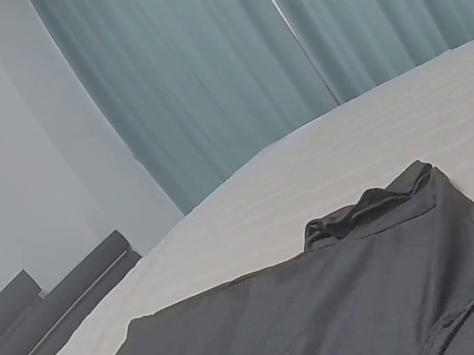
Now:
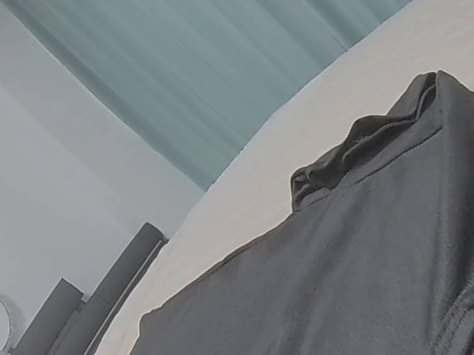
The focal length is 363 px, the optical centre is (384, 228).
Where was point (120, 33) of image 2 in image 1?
[127, 41]
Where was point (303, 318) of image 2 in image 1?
[322, 330]
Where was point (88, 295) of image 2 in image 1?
[46, 292]
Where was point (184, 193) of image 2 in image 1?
[162, 210]
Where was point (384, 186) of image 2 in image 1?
[386, 245]
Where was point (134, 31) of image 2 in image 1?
[142, 42]
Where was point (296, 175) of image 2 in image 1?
[310, 224]
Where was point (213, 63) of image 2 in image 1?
[211, 89]
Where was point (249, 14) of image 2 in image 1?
[255, 51]
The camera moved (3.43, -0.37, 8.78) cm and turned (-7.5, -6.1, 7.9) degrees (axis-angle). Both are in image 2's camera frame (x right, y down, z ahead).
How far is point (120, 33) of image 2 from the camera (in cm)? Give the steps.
Same point in image 1: (127, 41)
Lens distortion: too large to triangulate
Depth by eye: about 168.7 cm
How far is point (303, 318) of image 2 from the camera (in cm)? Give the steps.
Same point in image 1: (322, 330)
Lens distortion: small
Without the rotation = (322, 330) rotated by (7.5, 6.1, -7.9) degrees = (373, 284)
Shift in x = 373 - 303 = 70 px
Pixels from centre = 373 - 384 = -11 px
Depth = (focal length * move right - pixels from centre * move ahead) / shift = (363 * 3.43 - (-11) * 8.78) / 70 = (1245.09 - (-96.58)) / 70 = 1341.67 / 70 = 19.2 cm
